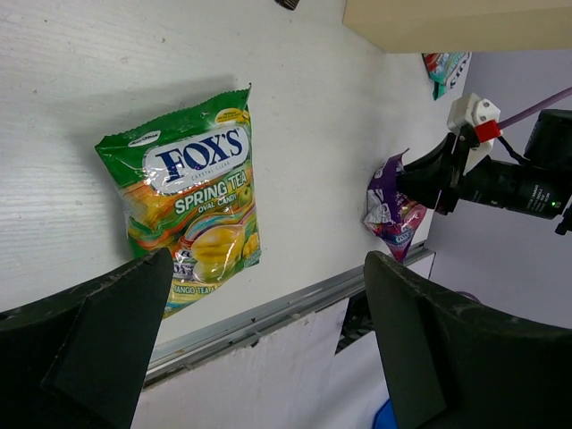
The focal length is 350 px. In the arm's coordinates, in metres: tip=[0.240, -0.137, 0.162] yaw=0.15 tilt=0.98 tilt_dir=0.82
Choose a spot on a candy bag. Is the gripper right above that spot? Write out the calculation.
Candy bag: at (180, 169)
Where the gripper would land: (132, 203)
Gap right in the picture ≈ 0.033 m
Gap up in the picture ≈ 0.017 m
Picture right, in the arm's axes = (cos(yaw), sin(yaw)) = (cos(0.15), sin(0.15)) = (0.989, 0.149)
Picture up, in the arm's axes = (-sin(yaw), cos(yaw)) = (-0.149, 0.989)
Move = gap right × picture right + gap up × picture up = 0.033 × (0.989, 0.149) + 0.017 × (-0.149, 0.989) = (0.030, 0.022) m
New position = tip + move = (0.240, -0.137) + (0.030, 0.022) = (0.270, -0.115) m
Length of the move = √(0.030² + 0.022²) = 0.037 m
Lined up (within 0.02 m)? 0.037 ≥ 0.02, so no
